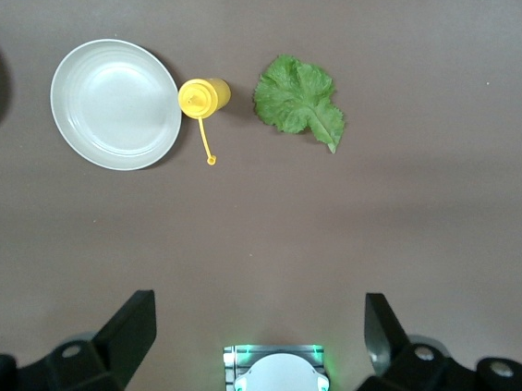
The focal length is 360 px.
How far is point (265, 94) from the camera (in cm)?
55.6
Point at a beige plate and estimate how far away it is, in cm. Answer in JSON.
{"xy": [116, 104], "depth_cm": 55.9}
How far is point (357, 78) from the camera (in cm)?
55.8
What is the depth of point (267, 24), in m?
0.535
